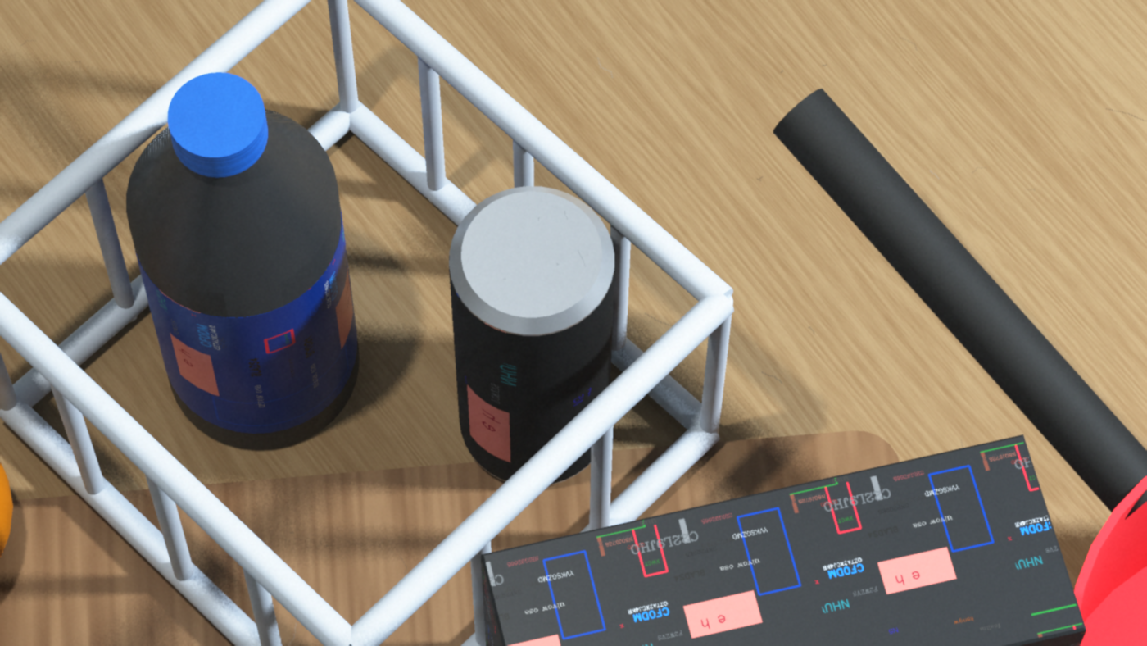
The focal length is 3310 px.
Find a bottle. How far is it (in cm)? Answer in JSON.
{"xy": [245, 266], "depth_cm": 105.1}
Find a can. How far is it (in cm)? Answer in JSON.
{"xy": [529, 322], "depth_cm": 104.6}
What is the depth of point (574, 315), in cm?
104.8
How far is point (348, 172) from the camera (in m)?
1.22
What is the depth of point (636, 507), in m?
1.15
